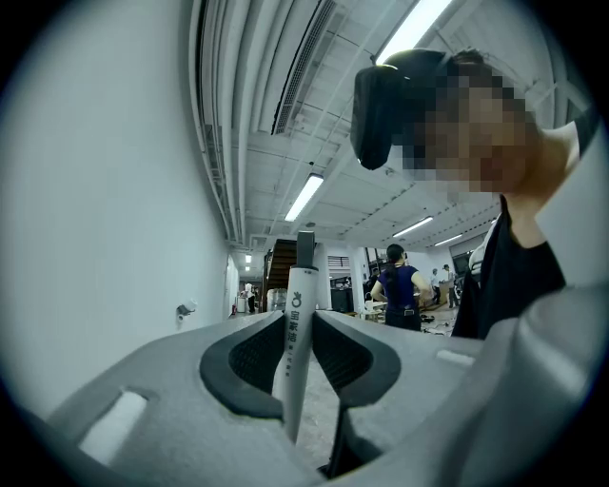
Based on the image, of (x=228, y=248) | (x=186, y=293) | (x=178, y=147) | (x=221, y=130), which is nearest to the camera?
(x=178, y=147)

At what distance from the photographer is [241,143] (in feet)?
3.799

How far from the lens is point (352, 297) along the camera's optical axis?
398.0 cm

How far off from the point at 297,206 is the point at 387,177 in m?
1.623

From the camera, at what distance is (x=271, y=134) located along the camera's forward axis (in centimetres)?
120.5

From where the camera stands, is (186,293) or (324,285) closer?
(186,293)

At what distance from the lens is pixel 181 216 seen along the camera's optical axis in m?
1.164

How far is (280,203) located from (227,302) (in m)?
3.396

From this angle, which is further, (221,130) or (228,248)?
(228,248)

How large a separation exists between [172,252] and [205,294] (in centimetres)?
126.4

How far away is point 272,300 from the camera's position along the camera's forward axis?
4.136 meters

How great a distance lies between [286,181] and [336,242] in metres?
2.610

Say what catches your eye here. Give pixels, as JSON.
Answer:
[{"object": "handle", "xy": [297, 324]}]

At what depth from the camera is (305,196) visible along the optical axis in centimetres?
200.2

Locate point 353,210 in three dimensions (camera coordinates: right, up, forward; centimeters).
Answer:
(121.4, 69.7, 312.6)

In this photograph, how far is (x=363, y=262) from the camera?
182.86 inches

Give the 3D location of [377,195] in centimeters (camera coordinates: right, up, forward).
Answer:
(152.8, 90.8, 258.5)

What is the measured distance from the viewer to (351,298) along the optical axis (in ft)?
13.022
